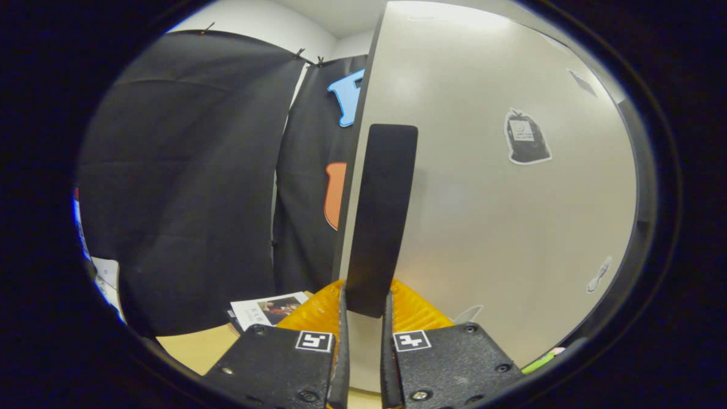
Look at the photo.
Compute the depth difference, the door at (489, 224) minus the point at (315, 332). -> 7.0 cm
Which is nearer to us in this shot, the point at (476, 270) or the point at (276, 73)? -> the point at (476, 270)
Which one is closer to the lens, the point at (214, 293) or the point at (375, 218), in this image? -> the point at (375, 218)
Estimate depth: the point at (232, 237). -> 60.3 cm
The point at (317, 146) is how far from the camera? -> 67.9 cm
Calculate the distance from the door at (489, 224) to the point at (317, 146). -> 66.1 cm
